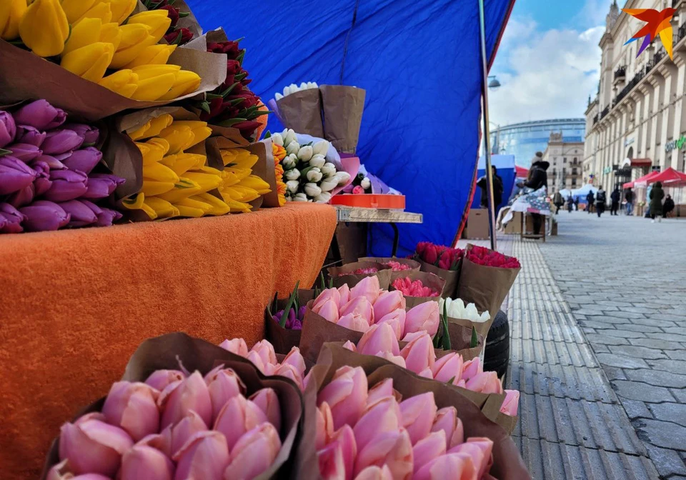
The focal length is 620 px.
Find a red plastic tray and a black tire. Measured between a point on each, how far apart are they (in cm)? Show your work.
Red plastic tray: pixel (370, 201), depth ≈ 238.0 cm
Black tire: pixel (497, 346), depth ≈ 211.9 cm
Difference in the image plane ≈ 66.1 cm
Depth difference = 238.0 − 211.9 = 26.1 cm
Total distance = √(difference in the image plane² + depth difference²) = √(66.1² + 26.1²) = 71.1 cm
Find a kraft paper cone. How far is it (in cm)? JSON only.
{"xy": [342, 116], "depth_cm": 265.4}
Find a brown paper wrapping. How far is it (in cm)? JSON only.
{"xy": [484, 285], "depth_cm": 208.1}
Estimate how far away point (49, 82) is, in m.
1.077
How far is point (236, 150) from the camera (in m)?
1.442
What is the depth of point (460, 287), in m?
2.170
